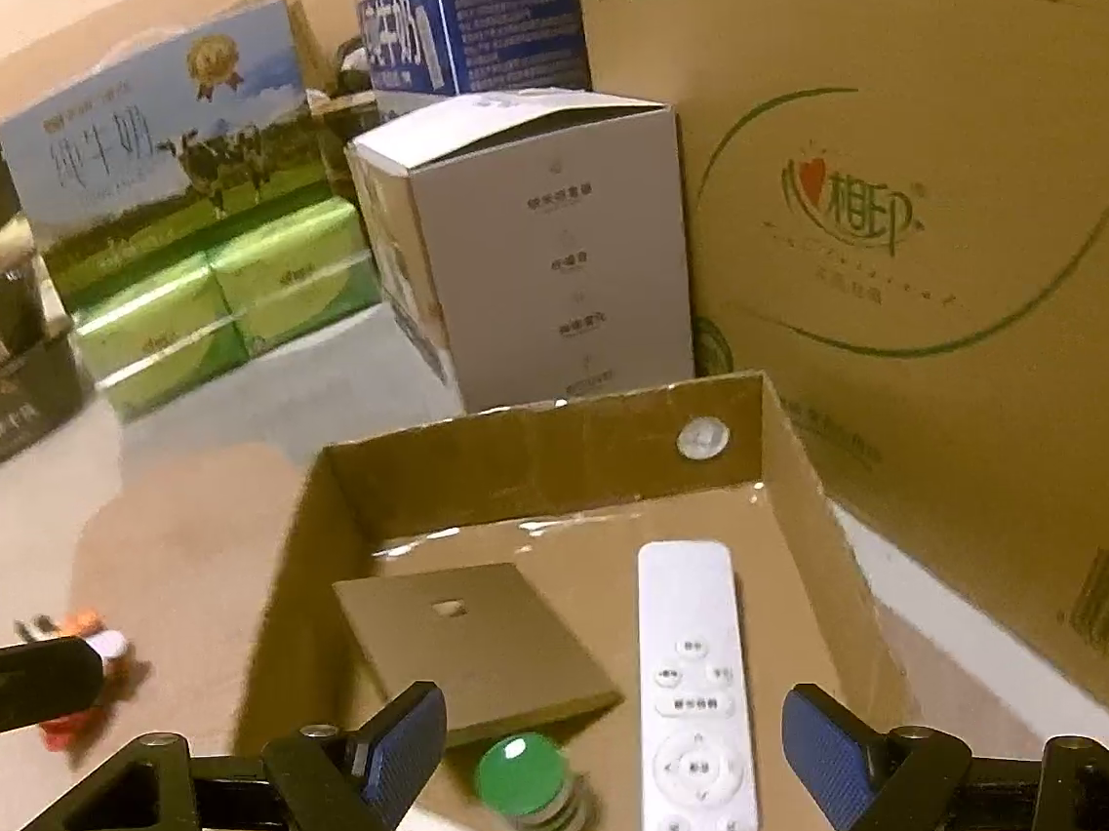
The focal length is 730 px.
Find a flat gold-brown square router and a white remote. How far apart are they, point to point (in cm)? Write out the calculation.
Flat gold-brown square router: pixel (471, 647), depth ≈ 27.4 cm
White remote: pixel (693, 694), depth ≈ 25.9 cm
Difference across the image ≈ 8.5 cm
Depth difference = 27.4 - 25.9 = 1.5 cm
Straight-line distance = √(difference across the image² + depth difference²) = √(8.5² + 1.5²) = 8.6 cm
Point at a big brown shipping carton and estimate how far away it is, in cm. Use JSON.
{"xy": [1009, 257], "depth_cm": 19.9}
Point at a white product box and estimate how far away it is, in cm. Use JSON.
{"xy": [558, 249], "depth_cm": 31.7}
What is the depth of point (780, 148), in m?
0.262
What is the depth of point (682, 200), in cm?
33.8
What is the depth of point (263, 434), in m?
0.466
